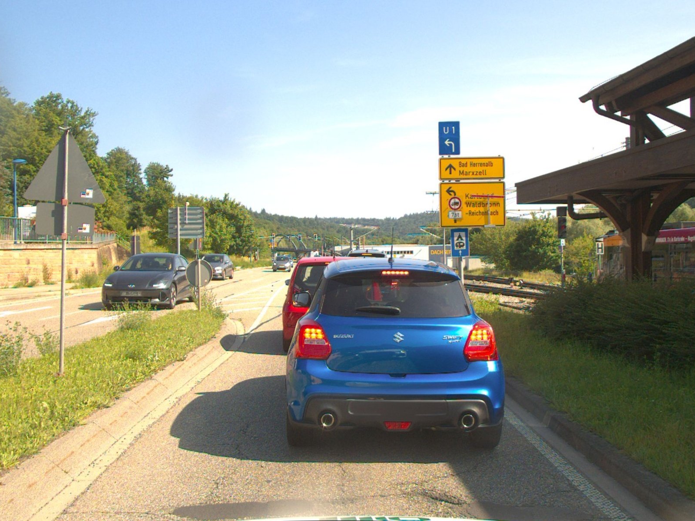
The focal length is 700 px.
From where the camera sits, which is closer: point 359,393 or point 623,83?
point 359,393

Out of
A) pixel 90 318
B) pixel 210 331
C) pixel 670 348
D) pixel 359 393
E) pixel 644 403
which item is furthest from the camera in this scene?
pixel 90 318

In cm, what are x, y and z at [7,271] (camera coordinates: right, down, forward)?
(-1314, 41, 2689)

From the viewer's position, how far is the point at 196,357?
9651 millimetres

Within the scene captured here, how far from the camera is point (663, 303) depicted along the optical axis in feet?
28.4

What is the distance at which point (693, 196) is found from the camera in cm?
1320

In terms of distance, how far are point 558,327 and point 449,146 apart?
913 cm

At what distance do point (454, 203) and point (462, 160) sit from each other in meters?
1.17

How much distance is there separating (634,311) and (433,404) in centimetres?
476

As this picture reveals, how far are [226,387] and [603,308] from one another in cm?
504

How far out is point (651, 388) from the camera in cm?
719

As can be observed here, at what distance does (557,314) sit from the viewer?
1136 centimetres

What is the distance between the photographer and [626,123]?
1292cm

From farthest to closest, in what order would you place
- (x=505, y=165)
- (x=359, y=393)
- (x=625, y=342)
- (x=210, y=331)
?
(x=505, y=165) → (x=210, y=331) → (x=625, y=342) → (x=359, y=393)

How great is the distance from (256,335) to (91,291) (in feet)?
53.8

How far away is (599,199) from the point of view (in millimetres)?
13030

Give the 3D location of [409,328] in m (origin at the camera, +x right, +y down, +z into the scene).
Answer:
(0.46, 0.48, 5.25)

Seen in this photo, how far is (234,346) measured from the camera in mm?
11586

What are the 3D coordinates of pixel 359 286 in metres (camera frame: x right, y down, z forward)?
(0.11, 0.23, 6.41)

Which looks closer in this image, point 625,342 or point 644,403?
point 644,403

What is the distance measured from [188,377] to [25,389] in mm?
2194

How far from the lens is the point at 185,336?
1109 cm

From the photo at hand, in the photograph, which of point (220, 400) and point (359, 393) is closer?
point (359, 393)
